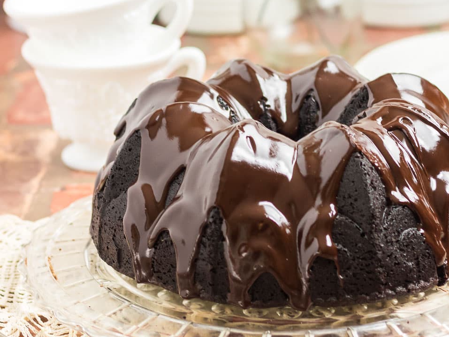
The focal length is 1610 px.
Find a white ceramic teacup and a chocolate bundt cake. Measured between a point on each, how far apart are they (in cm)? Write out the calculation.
White ceramic teacup: pixel (101, 94), depth ≈ 105.0 cm
Chocolate bundt cake: pixel (293, 187), depth ≈ 83.2 cm
Offset in the image plane ≈ 13.5 cm
Depth offset = 105.0 - 83.2 = 21.8 cm
Straight-line distance = sqrt(offset in the image plane^2 + depth offset^2) = sqrt(13.5^2 + 21.8^2) = 25.6 cm
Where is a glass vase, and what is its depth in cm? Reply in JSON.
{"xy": [300, 6], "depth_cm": 129.4}
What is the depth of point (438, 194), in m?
0.856
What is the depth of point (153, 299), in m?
0.855
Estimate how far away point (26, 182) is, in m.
1.058
